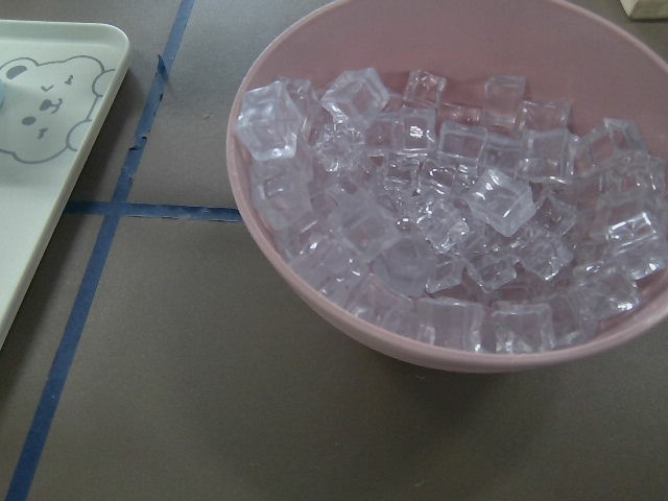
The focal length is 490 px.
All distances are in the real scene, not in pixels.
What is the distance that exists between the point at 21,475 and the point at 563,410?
263 millimetres

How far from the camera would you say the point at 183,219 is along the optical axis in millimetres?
296

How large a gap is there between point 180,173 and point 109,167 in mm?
48

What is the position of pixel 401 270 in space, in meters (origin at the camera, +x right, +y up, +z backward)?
(0.030, -0.008, -0.220)

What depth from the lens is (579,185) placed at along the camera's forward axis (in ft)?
0.785

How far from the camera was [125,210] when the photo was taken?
30.0 centimetres

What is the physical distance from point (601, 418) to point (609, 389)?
0.015 metres

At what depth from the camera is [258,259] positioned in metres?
0.283

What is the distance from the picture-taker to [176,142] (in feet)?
1.068

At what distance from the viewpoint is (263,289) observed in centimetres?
27.3

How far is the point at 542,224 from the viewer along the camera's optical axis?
23.2cm

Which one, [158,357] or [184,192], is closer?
[158,357]

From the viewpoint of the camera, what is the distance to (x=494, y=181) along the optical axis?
9.08 inches

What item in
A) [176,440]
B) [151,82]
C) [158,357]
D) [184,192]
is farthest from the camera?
[151,82]

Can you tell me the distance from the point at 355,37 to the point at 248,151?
0.095 m

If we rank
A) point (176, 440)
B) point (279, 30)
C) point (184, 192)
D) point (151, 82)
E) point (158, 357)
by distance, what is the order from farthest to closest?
1. point (279, 30)
2. point (151, 82)
3. point (184, 192)
4. point (158, 357)
5. point (176, 440)

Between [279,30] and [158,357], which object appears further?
[279,30]

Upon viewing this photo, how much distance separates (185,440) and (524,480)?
16.1 centimetres

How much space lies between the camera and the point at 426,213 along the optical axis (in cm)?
23.3

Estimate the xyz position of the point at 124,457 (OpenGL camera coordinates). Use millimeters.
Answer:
(-100, -98, -232)

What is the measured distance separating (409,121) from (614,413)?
0.179m

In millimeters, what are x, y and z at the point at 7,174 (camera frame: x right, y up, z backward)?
(-211, 51, -313)

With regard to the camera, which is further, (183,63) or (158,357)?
(183,63)
